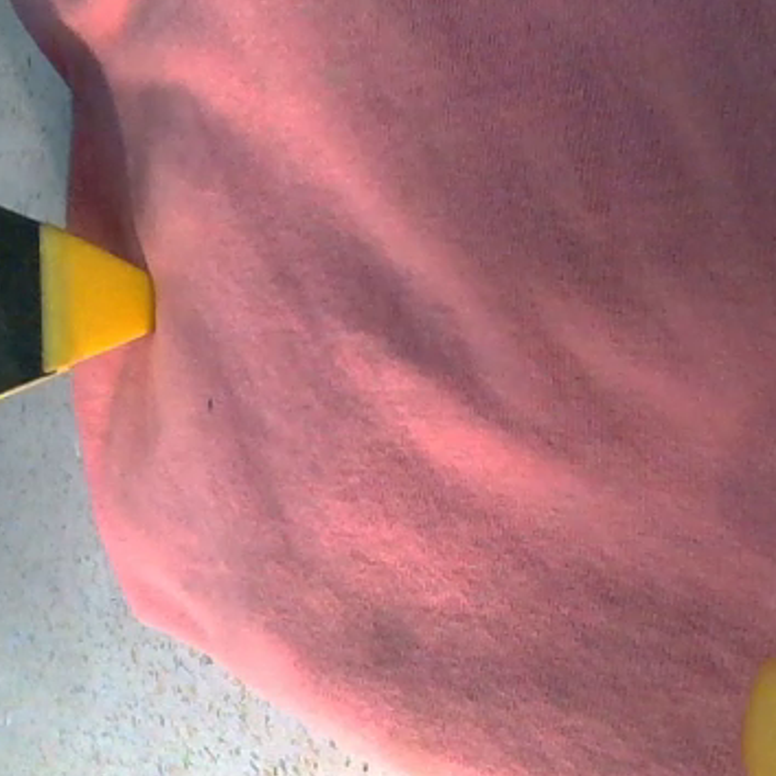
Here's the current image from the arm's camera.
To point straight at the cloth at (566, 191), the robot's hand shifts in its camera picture up.
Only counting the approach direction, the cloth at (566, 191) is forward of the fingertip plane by 5.5 cm.
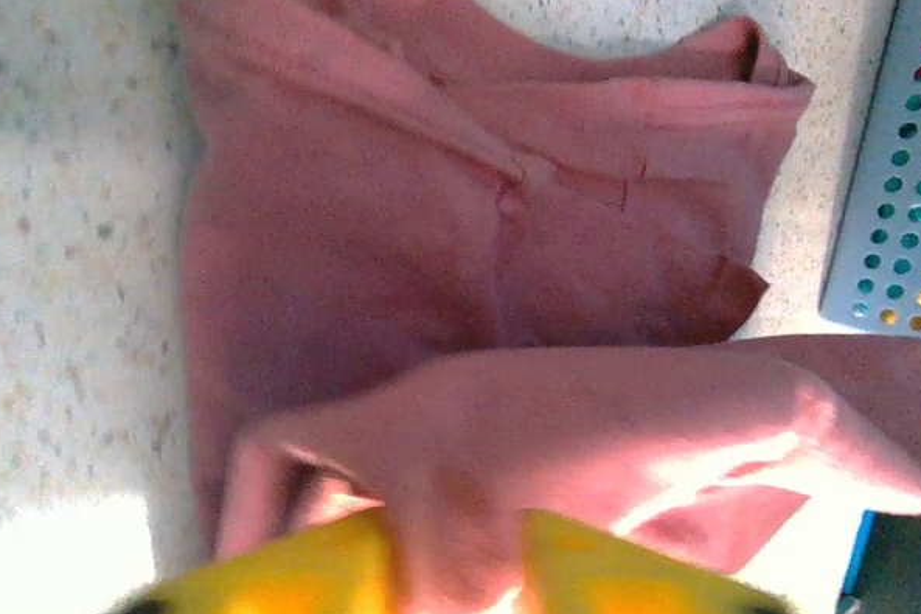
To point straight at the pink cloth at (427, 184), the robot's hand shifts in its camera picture up.
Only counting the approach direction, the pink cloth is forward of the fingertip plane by 10.0 cm.
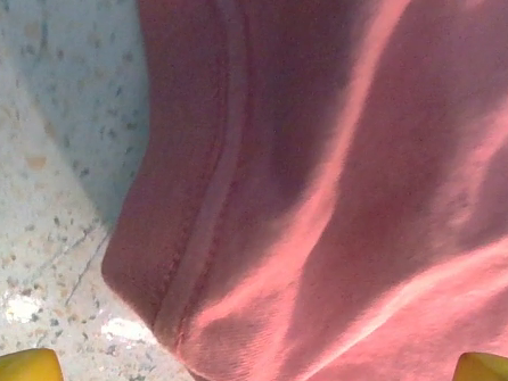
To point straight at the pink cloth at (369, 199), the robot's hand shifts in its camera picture up.
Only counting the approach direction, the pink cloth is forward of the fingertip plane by 4.7 cm.
